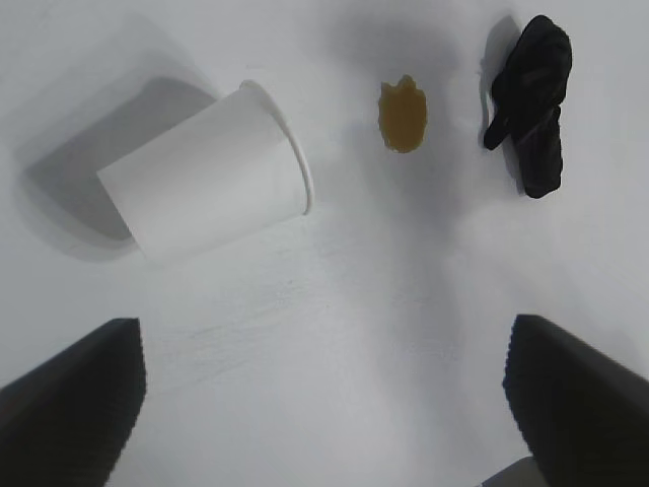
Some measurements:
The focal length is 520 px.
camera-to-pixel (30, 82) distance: 22 cm
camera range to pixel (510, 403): 12 cm
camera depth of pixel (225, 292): 28 cm
